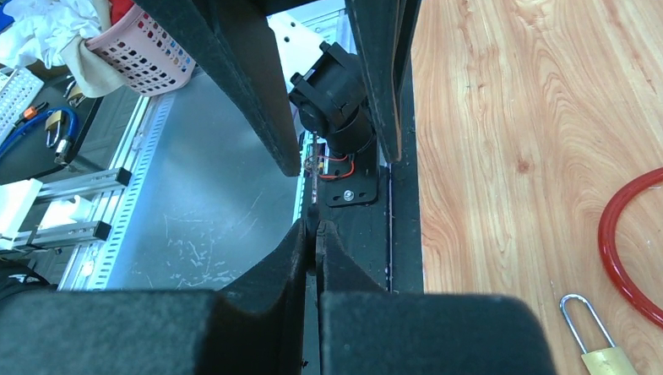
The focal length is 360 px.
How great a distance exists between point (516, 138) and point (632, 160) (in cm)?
10.8

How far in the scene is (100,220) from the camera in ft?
2.076

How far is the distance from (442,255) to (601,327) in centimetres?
14.4

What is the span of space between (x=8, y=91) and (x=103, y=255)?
937 mm

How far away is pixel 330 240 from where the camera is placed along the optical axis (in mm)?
118

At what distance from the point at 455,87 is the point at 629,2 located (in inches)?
8.74

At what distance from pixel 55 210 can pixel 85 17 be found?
0.397 meters

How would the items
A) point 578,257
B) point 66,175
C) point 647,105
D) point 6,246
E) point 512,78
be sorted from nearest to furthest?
point 578,257 → point 647,105 → point 512,78 → point 6,246 → point 66,175

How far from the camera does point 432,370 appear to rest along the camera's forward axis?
30 millimetres

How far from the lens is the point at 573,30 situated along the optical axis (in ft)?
1.479

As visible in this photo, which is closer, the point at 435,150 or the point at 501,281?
the point at 501,281

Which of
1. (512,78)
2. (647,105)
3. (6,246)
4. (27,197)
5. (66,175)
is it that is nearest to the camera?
(647,105)

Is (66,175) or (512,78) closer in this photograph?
(512,78)

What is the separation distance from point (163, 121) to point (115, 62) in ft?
0.443

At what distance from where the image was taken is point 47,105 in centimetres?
110.5

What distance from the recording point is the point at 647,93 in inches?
14.92

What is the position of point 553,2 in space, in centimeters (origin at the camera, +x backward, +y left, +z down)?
(-48.4, -30.1, -25.0)

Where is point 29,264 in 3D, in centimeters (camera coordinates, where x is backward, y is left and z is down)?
(-72.4, 60.8, 15.5)

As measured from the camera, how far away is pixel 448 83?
493 millimetres

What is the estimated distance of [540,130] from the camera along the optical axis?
409 millimetres

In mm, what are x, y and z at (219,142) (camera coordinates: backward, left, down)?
(-633, 196, -79)

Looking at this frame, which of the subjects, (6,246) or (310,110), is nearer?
(310,110)

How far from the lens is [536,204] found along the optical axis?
0.373 meters
